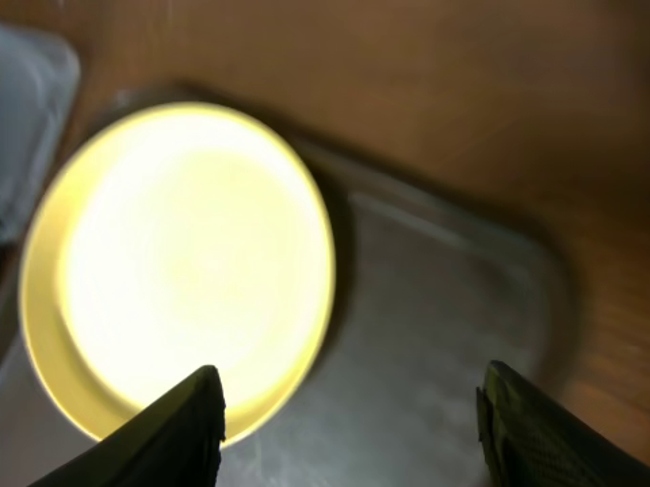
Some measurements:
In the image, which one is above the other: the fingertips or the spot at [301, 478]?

the fingertips

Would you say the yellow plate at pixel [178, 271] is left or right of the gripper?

left

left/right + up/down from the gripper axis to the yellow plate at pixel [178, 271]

left 9.6 centimeters, down 4.9 centimeters

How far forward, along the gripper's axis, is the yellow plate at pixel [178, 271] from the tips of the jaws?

around 14.9 centimeters

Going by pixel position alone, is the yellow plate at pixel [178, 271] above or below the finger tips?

above

